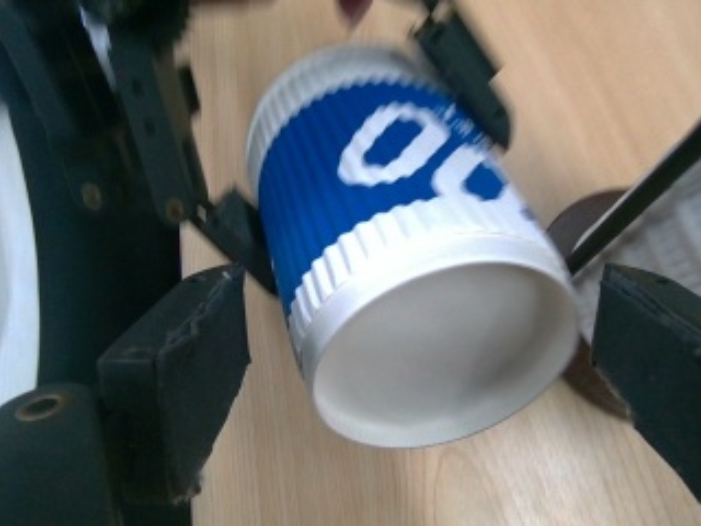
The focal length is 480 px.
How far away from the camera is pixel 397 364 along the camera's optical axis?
106 mm

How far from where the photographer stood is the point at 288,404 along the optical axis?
19.2cm

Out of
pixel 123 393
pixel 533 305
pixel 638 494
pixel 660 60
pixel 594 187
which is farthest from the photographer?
pixel 660 60

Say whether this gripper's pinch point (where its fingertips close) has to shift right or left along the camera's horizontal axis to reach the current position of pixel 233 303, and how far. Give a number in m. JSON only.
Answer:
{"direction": "left", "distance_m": 0.036}

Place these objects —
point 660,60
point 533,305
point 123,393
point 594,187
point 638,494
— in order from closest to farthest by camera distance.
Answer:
point 123,393 < point 533,305 < point 638,494 < point 594,187 < point 660,60

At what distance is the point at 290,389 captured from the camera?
0.638 ft

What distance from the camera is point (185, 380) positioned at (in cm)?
7.0

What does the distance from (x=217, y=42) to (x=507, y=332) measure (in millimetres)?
241

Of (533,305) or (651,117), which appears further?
(651,117)

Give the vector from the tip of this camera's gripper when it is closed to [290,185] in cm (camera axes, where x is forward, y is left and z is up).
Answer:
(0.5, 3.0, 2.5)

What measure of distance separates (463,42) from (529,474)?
0.16m

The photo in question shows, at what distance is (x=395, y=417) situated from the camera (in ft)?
0.37

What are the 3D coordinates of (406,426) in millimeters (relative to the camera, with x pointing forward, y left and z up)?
(115, -14, -40)

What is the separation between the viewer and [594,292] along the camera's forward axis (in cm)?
17.3

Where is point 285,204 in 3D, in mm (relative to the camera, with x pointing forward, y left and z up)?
(116, 15, 14)

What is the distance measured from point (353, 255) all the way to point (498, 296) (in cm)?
3.2

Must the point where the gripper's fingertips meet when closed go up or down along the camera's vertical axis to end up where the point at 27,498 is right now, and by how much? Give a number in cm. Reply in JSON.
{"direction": "down", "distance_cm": 1.8}

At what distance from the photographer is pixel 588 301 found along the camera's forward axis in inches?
7.01

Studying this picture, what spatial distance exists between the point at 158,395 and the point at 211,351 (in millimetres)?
14

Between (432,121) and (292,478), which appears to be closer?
(432,121)

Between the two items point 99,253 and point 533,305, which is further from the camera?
point 99,253

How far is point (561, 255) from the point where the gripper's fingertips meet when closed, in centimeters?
12.0

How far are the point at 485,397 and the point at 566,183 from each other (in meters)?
0.15

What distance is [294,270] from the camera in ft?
0.33

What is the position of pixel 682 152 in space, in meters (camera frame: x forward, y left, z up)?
(0.114, -0.083, 0.028)

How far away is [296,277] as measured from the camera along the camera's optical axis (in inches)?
3.97

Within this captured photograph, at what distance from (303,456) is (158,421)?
131 millimetres
